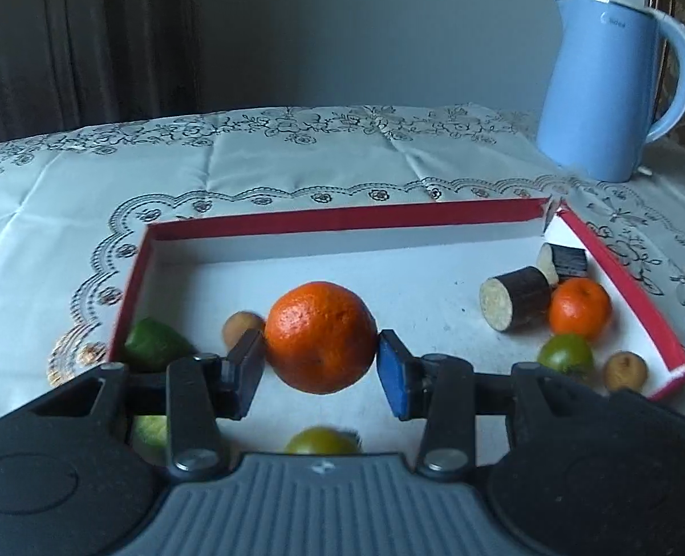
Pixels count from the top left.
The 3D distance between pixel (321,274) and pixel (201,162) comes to eight inches.
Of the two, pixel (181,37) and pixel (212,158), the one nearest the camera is pixel (212,158).
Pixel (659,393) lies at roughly seven inches from the camera.
